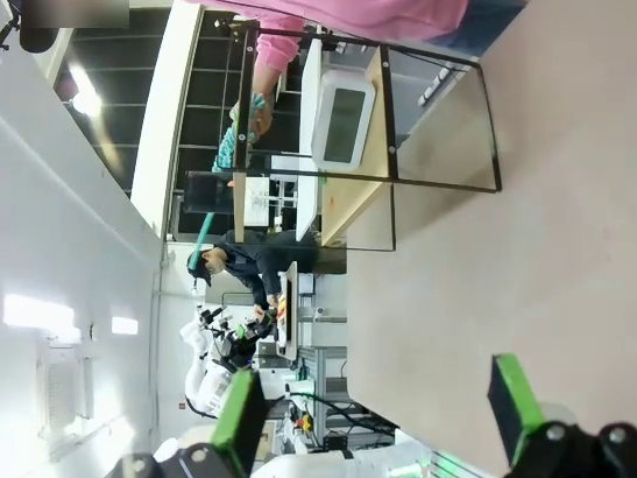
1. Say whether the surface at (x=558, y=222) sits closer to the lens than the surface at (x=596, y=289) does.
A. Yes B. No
B. No
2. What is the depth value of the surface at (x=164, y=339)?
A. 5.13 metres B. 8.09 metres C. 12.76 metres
A. 5.13 metres
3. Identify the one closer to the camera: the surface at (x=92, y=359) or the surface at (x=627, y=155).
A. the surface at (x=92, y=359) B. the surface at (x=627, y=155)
B. the surface at (x=627, y=155)
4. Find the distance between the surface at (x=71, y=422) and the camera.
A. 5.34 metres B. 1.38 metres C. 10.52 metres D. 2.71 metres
D. 2.71 metres
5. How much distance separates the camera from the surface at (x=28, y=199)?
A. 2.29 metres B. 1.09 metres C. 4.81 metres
A. 2.29 metres
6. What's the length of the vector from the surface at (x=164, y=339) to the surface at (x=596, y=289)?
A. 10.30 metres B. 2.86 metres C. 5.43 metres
C. 5.43 metres
